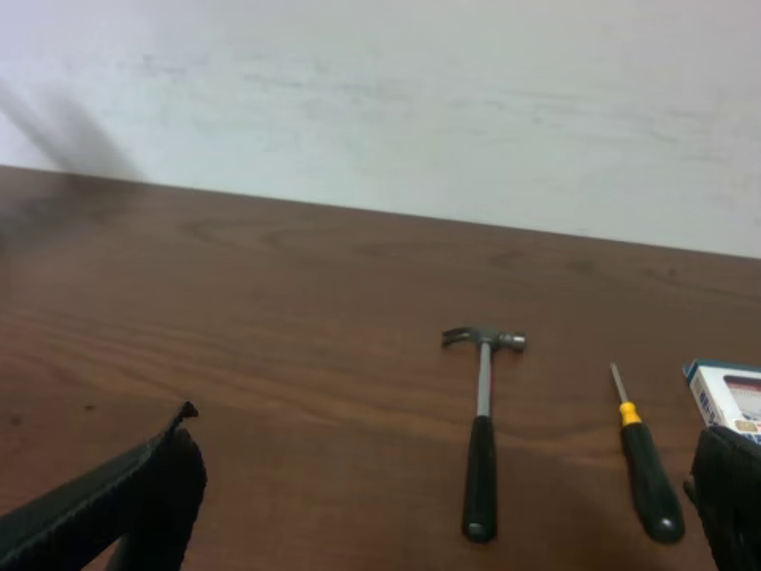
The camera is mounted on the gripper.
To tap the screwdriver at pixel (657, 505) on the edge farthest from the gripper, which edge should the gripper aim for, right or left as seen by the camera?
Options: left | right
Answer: right
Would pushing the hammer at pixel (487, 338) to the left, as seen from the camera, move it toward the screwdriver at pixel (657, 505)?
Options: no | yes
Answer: no
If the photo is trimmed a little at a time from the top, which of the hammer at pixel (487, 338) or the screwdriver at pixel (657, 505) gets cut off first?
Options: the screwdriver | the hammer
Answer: the hammer
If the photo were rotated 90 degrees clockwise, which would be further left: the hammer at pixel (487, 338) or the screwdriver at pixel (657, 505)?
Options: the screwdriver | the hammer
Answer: the screwdriver
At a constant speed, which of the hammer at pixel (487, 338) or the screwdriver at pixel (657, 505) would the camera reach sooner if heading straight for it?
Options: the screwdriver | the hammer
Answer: the screwdriver
